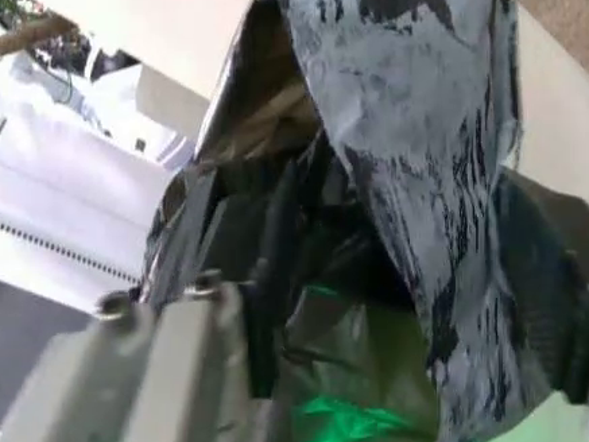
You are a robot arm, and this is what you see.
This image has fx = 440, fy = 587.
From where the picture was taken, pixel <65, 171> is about 1.40 m away.
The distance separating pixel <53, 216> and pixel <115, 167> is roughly 0.20 m.
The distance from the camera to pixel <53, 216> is 1.35 m.
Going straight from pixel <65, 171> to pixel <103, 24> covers 0.72 m.
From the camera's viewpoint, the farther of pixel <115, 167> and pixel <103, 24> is pixel <115, 167>.
